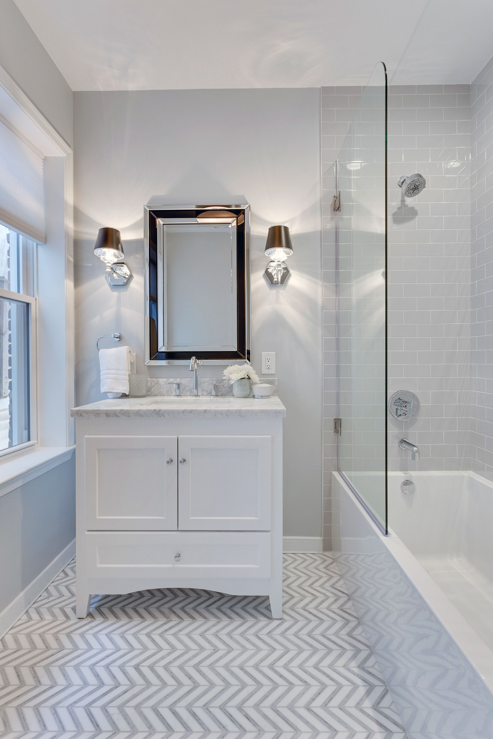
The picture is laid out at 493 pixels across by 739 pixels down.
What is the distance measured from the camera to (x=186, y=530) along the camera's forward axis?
1533 mm

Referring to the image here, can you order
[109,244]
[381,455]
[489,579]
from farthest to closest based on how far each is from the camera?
[109,244] > [489,579] > [381,455]

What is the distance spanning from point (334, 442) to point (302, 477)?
26 centimetres

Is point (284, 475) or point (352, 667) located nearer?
point (352, 667)

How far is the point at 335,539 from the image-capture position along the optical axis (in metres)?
2.00

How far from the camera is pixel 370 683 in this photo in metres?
1.24

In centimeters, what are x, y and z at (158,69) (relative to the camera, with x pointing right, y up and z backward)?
(-44, 151, -191)

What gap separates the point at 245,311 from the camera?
206 cm

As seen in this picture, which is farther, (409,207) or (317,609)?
(409,207)

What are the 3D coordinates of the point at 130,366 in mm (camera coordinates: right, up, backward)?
(-625, 17, -2051)

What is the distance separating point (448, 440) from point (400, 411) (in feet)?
0.90

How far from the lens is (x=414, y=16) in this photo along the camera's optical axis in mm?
1638

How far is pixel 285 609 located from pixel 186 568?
47 cm

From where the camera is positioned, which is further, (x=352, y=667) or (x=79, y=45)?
(x=79, y=45)

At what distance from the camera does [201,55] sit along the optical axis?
1814 mm

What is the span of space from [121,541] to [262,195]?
1835 mm

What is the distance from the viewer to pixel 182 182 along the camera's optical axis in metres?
2.08

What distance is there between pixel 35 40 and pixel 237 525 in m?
2.31

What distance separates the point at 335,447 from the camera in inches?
82.2

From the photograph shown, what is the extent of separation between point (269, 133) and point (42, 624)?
2547 mm

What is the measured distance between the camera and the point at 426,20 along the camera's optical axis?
165 cm

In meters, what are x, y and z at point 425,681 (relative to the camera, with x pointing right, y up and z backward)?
(0.45, -0.78, -0.95)

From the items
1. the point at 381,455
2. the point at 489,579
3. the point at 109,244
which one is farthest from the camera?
the point at 109,244
